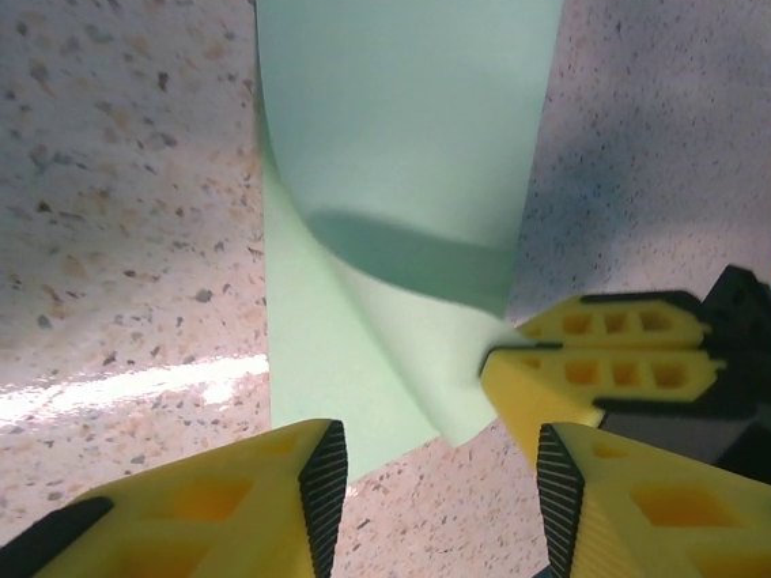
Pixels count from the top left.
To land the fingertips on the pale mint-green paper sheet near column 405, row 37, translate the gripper 1.1 cm left, 5.9 cm up and 8.5 cm forward.
